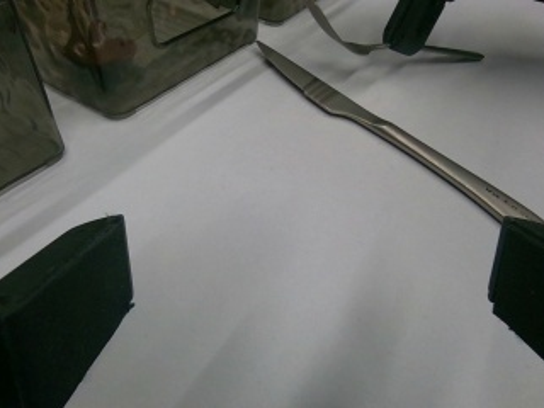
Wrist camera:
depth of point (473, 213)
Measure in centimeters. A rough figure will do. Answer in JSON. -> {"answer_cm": 19}
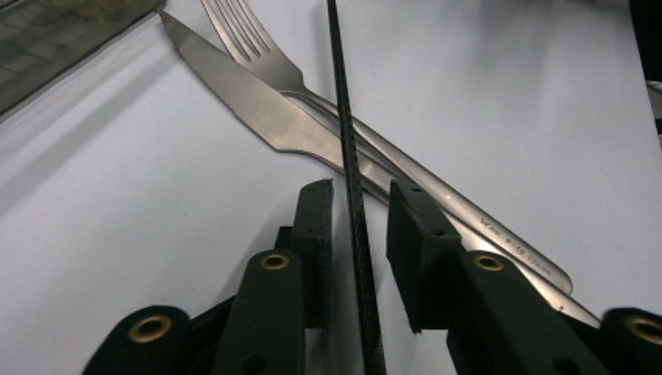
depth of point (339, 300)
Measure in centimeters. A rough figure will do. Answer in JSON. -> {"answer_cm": 9}
